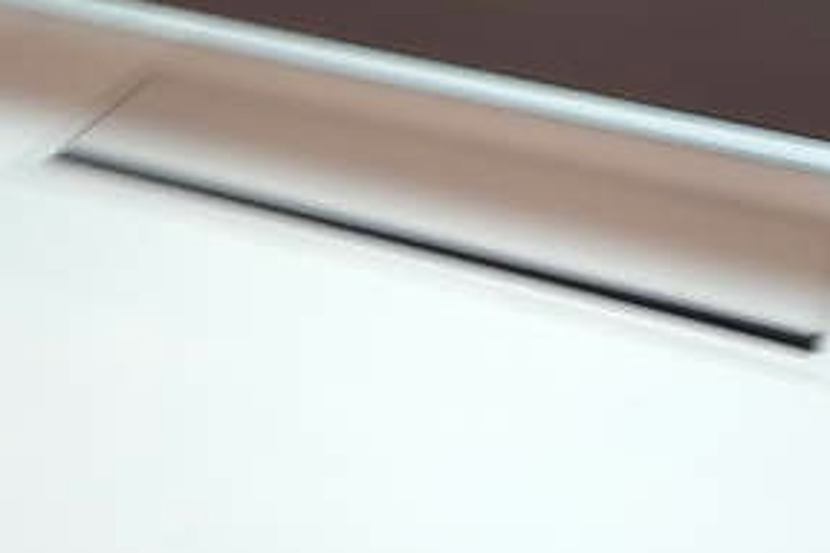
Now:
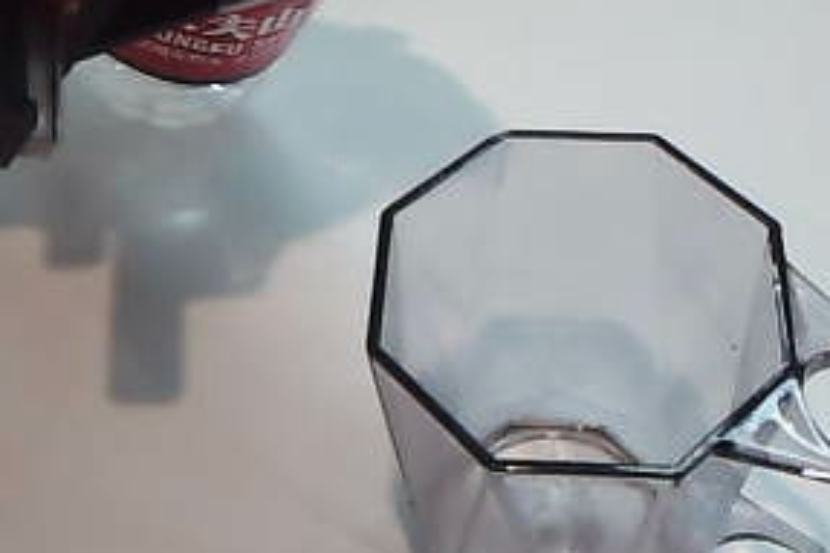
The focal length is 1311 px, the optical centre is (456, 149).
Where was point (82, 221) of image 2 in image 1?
out of view
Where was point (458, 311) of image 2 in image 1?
out of view
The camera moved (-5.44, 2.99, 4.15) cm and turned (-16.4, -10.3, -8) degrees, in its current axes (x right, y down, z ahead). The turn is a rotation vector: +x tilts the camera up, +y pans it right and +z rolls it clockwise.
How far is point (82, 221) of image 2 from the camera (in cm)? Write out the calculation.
Match in image 1: out of view, so can't triangulate
Estimated depth ≈ 37.6 cm
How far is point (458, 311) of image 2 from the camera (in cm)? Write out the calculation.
Match in image 1: out of view, so can't triangulate
Estimated depth ≈ 28.6 cm
